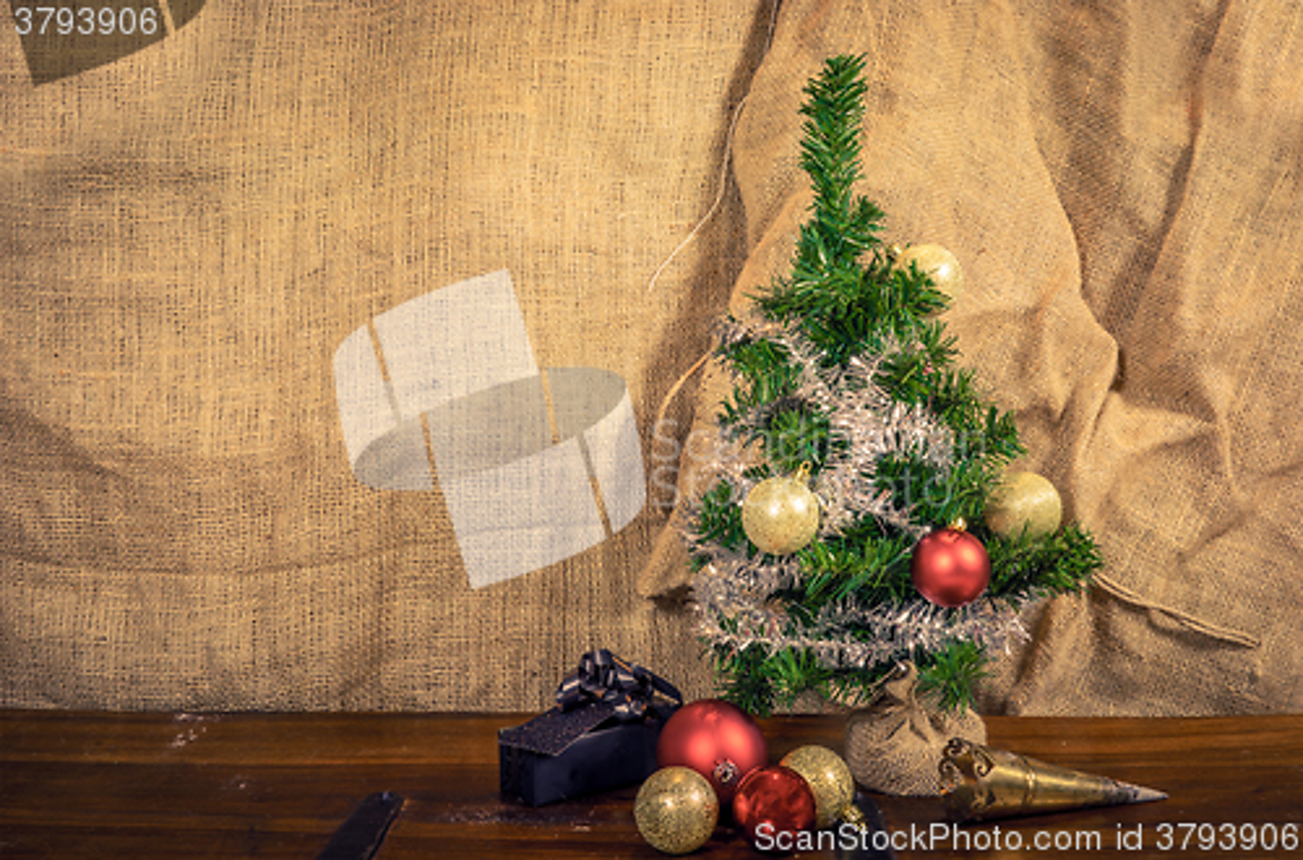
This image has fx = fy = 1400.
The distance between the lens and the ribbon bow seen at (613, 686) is 1.11 meters.
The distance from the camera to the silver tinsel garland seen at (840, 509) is 1.01 meters.
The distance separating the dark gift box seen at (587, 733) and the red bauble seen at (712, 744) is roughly 0.10 meters.
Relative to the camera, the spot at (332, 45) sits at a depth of 1.38 meters.
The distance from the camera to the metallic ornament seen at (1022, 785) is 1.02 meters.
